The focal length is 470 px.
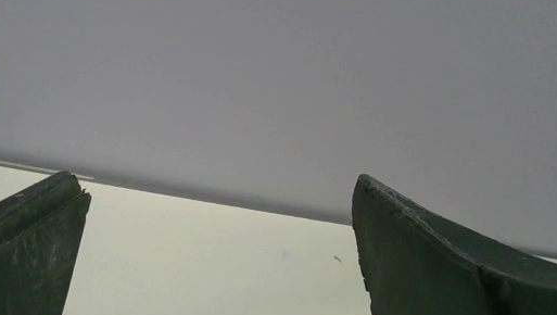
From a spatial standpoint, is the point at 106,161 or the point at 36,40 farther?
the point at 106,161

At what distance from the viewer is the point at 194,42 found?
53.5 centimetres

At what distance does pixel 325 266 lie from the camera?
2.276ft

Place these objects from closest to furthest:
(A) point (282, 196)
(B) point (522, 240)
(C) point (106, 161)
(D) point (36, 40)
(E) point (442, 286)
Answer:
(E) point (442, 286)
(D) point (36, 40)
(C) point (106, 161)
(A) point (282, 196)
(B) point (522, 240)

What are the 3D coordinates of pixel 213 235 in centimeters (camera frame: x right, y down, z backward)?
(-9.2, 10.8, -65.9)

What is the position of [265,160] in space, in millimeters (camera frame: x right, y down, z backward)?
(-20, 3, -673)

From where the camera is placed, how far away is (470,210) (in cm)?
80.5

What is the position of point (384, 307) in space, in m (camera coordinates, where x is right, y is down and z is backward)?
(0.026, 0.037, -0.121)

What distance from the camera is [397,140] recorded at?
0.681 meters

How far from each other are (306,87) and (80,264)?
0.350 m

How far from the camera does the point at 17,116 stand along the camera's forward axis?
57.0cm

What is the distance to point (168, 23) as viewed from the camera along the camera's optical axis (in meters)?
0.514

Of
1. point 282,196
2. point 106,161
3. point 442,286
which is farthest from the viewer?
point 282,196

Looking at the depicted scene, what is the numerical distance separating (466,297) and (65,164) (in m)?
0.642

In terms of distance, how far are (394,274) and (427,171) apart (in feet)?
2.123

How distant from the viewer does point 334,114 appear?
0.633 metres

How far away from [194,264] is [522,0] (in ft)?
1.658

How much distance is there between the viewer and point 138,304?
1.772 feet

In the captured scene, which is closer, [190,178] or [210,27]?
[210,27]

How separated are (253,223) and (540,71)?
43.2cm

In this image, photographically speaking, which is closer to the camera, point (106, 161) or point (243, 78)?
point (243, 78)

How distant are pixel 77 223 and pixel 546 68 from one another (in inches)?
25.49

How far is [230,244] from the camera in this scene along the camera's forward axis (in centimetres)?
65.7
